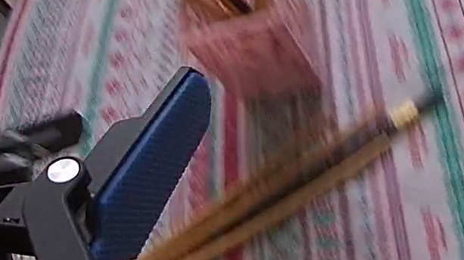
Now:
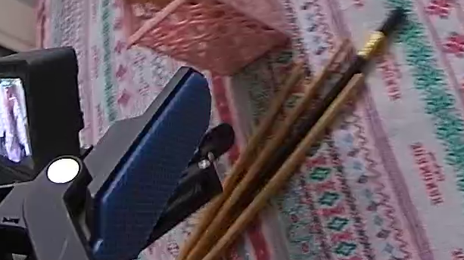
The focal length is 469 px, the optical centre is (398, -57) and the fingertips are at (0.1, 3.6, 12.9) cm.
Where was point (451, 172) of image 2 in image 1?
[455, 243]
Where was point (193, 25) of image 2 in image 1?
[247, 50]
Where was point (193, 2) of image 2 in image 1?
[259, 28]
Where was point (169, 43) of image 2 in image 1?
[219, 59]
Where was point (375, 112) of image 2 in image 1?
[394, 175]
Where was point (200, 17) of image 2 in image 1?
[257, 44]
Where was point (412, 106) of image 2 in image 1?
[431, 179]
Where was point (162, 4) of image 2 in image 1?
[216, 17]
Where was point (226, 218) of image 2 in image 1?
[204, 237]
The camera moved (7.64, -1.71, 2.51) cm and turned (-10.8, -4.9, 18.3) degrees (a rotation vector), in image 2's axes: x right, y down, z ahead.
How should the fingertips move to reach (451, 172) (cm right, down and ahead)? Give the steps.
Same point in image 1: (455, 243)
Lens distortion: too large to triangulate
Depth: about 24.5 cm
Right of the camera: about 3.1 cm
Down from the camera: about 13.2 cm
From the fingertips = (right, down, depth) - fingertips = (3.1, 13.2, 24.5) - (0.1, 3.6, 12.9) = (3.0, 9.6, 11.6) cm
Between the fingers? no
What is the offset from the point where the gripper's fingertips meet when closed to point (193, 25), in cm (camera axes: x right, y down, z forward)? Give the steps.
Same point in image 1: (247, 50)
Lens distortion: too large to triangulate
Depth: about 26.9 cm
Right of the camera: about -12.8 cm
Down from the camera: about 5.1 cm
From the fingertips = (right, down, depth) - fingertips = (-12.8, 5.1, 26.9) - (0.1, 3.6, 12.9) = (-12.9, 1.5, 14.0) cm
Between the fingers? no
